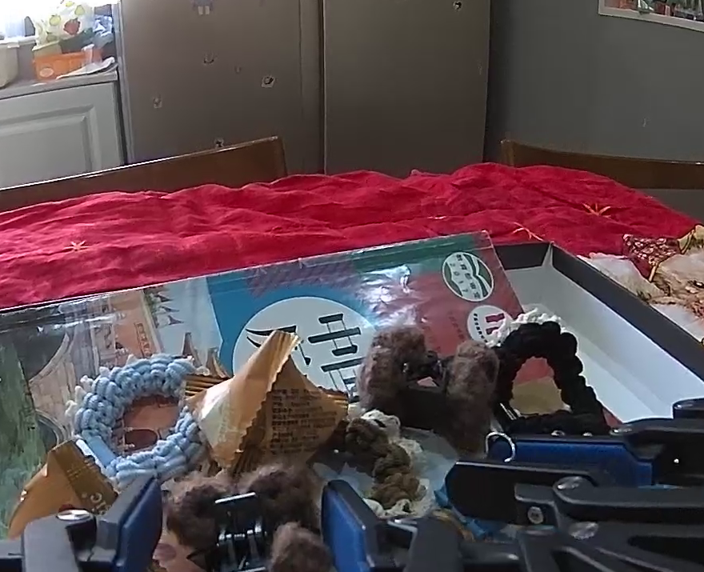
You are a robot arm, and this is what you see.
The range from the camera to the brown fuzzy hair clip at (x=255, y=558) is 0.137 m.
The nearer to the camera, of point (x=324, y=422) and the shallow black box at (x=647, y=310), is point (x=324, y=422).
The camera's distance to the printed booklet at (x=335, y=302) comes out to 0.280 m.
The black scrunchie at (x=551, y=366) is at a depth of 0.242 m.
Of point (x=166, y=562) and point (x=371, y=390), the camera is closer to point (x=166, y=562).
